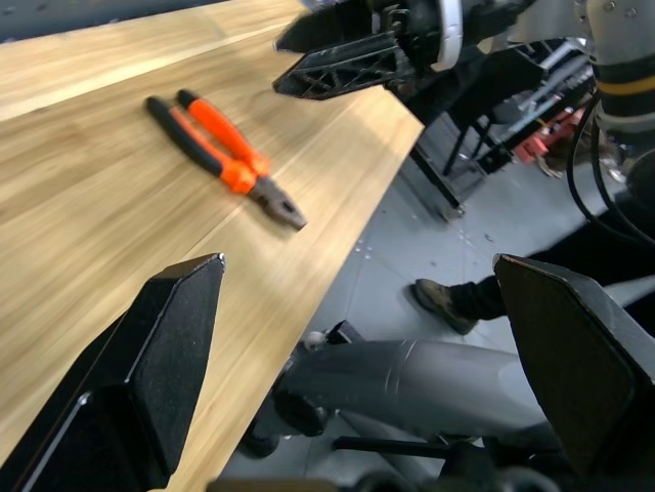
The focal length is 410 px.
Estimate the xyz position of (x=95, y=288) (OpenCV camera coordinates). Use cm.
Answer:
(-12.7, 2.2, 22.1)

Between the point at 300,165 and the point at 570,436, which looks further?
the point at 300,165

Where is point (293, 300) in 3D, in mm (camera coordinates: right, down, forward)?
(-23, 38, 289)

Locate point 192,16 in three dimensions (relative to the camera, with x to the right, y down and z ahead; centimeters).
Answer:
(-13.7, -23.9, 41.3)

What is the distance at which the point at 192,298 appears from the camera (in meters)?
0.085

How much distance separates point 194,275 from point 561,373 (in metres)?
0.076

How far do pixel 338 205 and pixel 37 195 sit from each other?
230mm

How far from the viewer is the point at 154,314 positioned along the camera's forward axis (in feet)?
0.229

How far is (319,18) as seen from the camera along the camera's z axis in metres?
0.270

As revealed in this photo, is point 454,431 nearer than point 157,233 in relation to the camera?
No

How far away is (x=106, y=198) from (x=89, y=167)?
0.082 feet

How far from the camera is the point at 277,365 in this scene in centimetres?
25.5

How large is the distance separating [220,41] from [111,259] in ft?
0.937

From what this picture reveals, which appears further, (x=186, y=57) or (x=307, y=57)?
(x=186, y=57)

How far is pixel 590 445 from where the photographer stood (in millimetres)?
69

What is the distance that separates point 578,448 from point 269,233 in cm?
25.9

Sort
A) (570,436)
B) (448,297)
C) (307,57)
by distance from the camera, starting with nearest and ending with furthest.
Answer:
1. (570,436)
2. (307,57)
3. (448,297)

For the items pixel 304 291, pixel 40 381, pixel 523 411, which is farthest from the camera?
pixel 523 411

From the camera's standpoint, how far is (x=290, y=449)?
877 mm

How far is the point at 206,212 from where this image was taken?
0.946ft

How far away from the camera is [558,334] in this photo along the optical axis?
0.258 ft

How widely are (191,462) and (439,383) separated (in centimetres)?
26.7

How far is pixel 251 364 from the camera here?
9.68 inches
